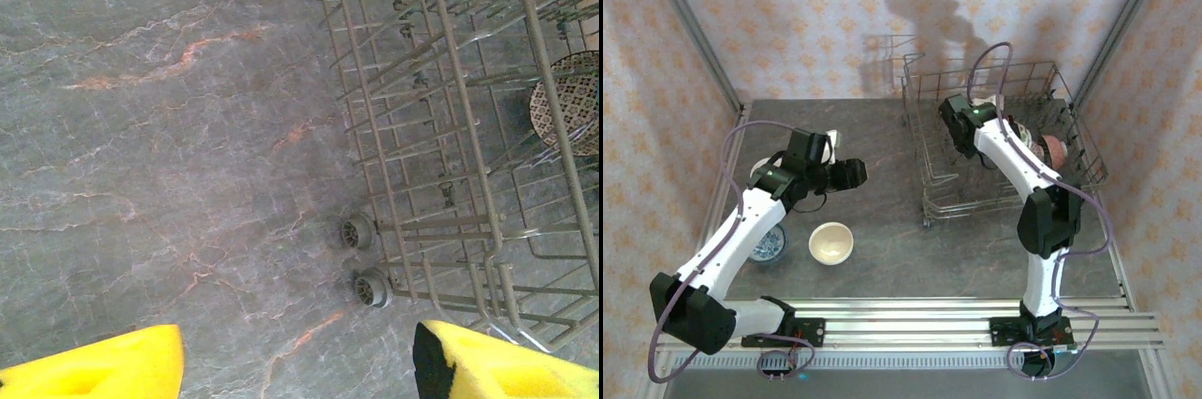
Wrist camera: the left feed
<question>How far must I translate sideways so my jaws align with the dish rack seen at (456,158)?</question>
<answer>Right by 184 millimetres</answer>
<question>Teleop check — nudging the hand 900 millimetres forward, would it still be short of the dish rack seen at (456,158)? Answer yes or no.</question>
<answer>No</answer>
